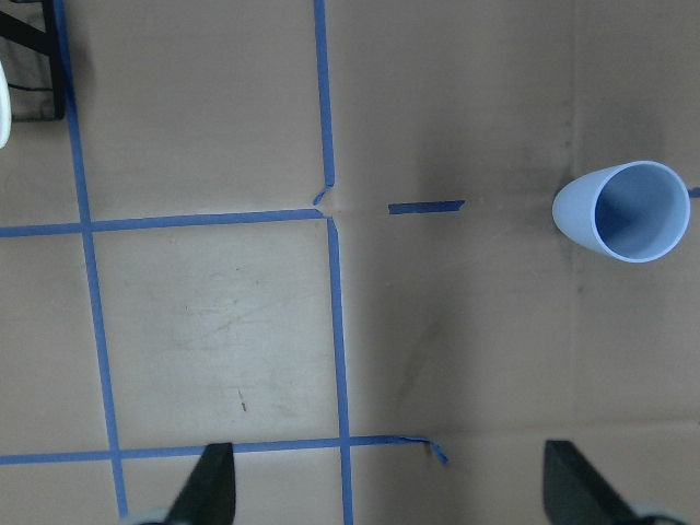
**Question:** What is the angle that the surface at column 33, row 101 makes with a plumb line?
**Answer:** 86 deg

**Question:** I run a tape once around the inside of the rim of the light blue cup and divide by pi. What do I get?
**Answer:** 7.4 cm

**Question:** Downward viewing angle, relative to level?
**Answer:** 81 deg

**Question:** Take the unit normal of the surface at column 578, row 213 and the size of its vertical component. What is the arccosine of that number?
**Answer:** 83 deg

